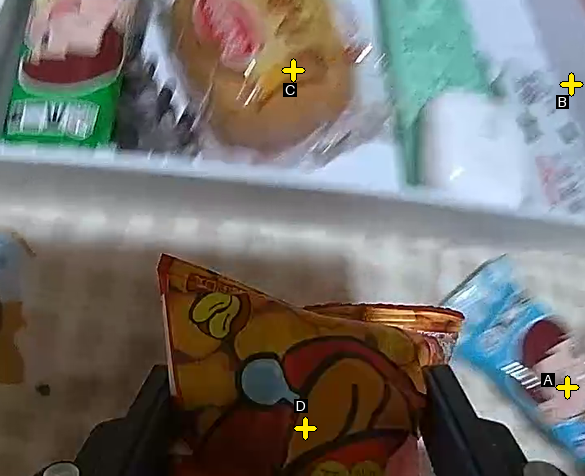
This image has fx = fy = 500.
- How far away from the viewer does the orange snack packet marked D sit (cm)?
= 9.3
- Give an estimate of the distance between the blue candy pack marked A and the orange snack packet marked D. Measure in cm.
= 11.3
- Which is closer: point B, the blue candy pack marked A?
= blue candy pack marked A
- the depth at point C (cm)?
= 13.6
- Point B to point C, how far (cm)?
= 18.5
